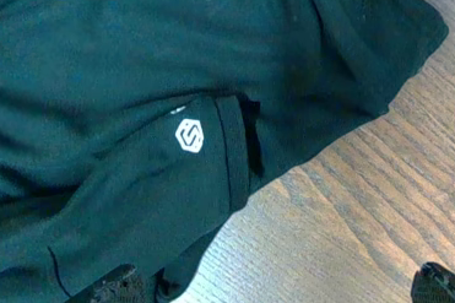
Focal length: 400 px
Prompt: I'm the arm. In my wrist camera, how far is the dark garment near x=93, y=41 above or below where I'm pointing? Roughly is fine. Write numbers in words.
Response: Twenty millimetres up.

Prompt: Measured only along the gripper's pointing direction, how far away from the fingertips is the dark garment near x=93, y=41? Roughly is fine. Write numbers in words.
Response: One hundred eighty-three millimetres.

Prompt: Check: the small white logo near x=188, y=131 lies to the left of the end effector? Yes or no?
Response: Yes.

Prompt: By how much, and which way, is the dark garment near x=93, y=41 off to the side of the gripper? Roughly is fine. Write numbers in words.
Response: One hundred eighteen millimetres left.

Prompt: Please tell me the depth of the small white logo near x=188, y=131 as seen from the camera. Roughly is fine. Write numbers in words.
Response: Two hundred twenty-eight millimetres.

